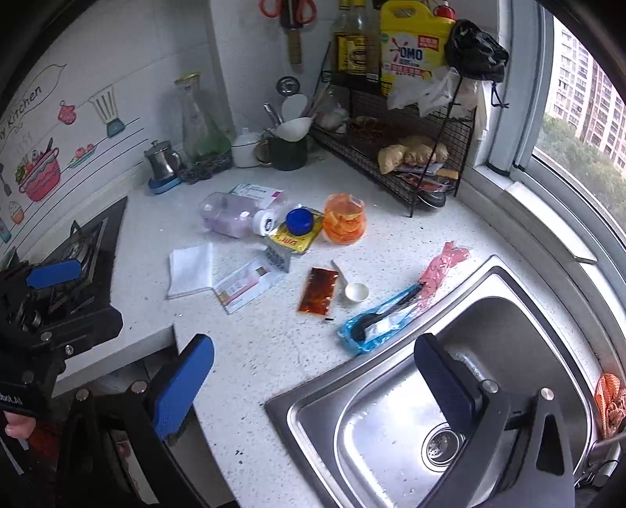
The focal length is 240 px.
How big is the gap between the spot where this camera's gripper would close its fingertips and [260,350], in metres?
0.15

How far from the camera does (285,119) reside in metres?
0.47

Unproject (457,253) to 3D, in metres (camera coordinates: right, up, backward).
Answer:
(0.173, 0.016, -0.251)

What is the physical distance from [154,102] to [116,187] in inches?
11.11

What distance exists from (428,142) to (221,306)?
447mm

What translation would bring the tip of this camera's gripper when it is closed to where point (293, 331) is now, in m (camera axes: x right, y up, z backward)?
(-0.025, -0.038, -0.141)

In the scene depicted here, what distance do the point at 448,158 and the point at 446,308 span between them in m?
0.30

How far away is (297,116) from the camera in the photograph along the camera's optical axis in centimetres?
45.3

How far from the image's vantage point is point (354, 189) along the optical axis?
1.423 ft

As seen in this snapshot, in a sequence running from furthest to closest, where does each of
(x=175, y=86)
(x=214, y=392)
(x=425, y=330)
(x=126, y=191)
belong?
(x=126, y=191) > (x=175, y=86) > (x=425, y=330) > (x=214, y=392)

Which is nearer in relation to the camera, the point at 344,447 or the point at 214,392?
the point at 344,447

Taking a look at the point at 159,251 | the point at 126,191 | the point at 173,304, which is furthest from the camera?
the point at 126,191

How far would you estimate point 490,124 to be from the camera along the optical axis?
0.29 metres

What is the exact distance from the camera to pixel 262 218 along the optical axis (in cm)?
33.4

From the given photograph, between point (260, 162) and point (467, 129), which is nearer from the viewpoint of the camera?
point (467, 129)

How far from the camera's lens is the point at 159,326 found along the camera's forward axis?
0.28m

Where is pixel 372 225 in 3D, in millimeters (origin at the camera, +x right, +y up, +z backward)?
(94, 65, -370)

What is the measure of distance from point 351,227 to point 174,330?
28.1 cm

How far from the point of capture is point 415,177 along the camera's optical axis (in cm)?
36.2

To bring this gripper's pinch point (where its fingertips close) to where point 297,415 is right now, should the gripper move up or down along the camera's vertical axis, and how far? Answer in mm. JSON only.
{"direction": "down", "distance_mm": 115}

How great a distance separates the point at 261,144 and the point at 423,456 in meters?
0.60

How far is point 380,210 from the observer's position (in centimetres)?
39.3

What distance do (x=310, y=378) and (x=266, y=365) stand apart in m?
0.05

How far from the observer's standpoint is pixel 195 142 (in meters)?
0.51

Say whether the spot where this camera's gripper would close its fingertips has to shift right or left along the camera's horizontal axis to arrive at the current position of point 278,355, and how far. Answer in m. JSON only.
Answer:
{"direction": "left", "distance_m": 0.041}

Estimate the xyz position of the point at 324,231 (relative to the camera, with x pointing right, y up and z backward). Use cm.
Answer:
(1.5, 5.2, -34.7)

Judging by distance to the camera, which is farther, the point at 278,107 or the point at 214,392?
the point at 278,107
